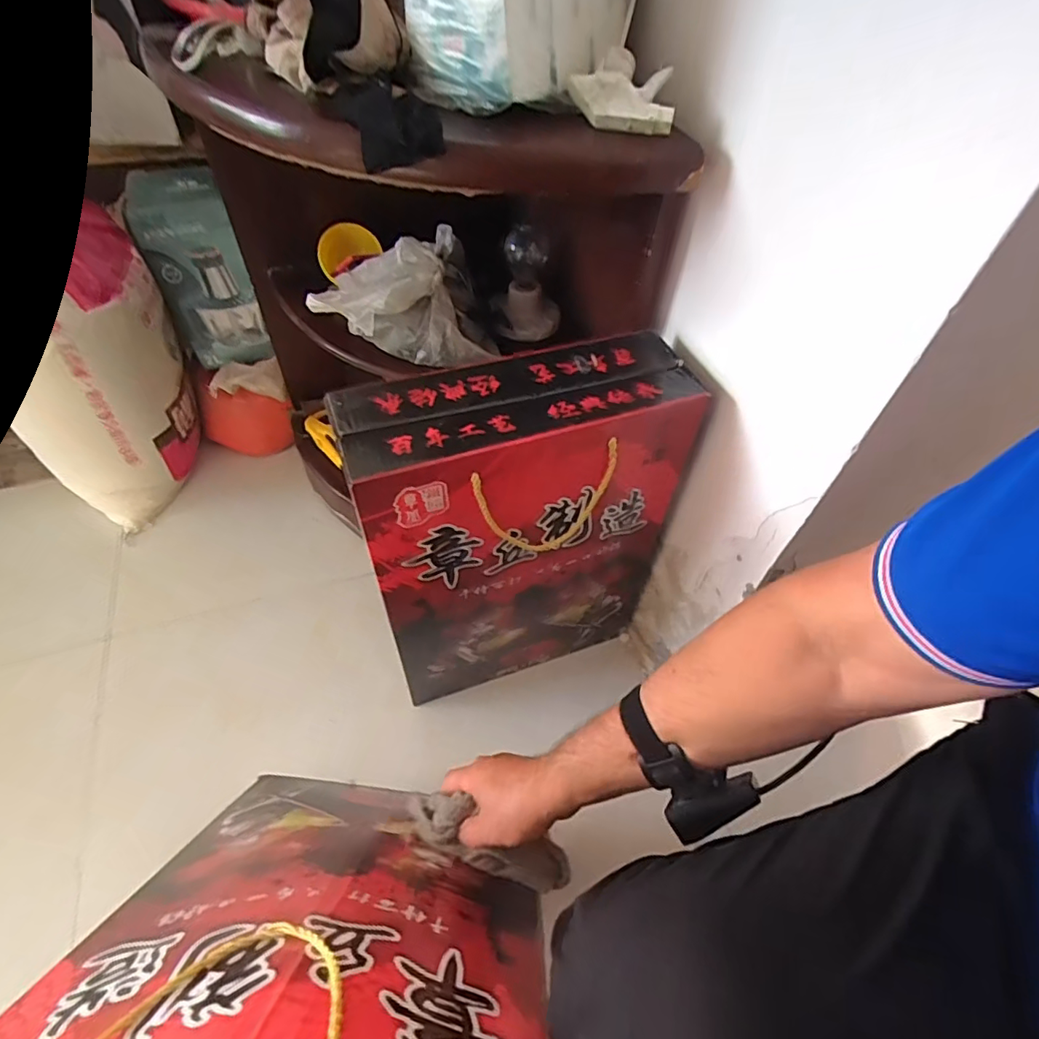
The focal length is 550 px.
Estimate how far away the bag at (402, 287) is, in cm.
69.1
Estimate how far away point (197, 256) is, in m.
0.861
